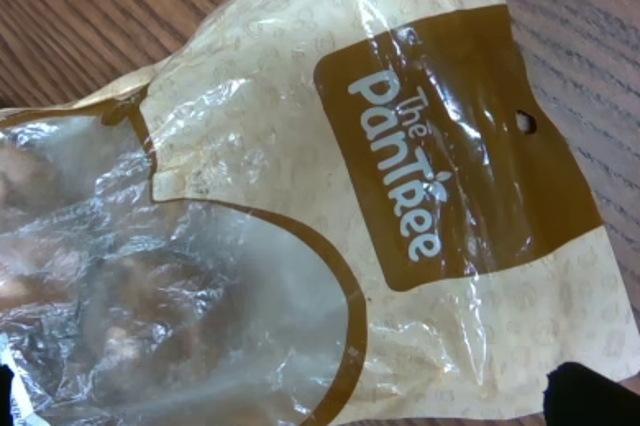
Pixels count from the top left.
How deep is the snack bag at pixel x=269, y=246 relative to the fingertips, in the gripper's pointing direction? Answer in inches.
approx. 2.0in

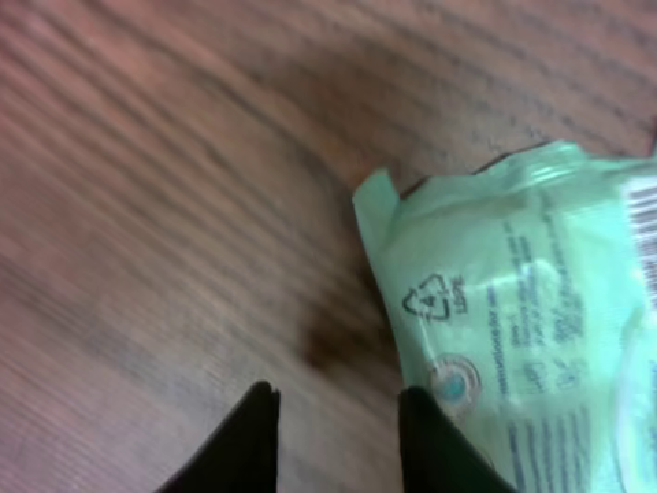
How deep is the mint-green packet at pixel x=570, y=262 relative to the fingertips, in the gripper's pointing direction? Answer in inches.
approx. 0.4in

